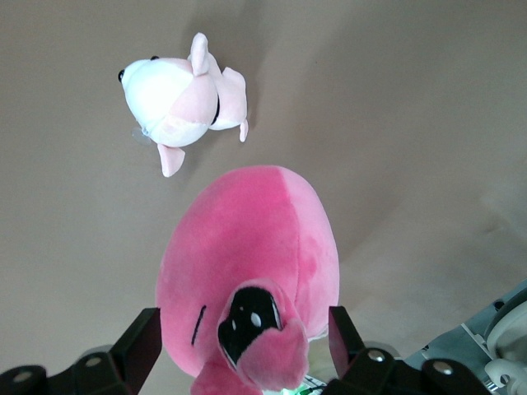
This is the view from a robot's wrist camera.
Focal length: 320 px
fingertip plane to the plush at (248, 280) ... 1.1 centimetres.
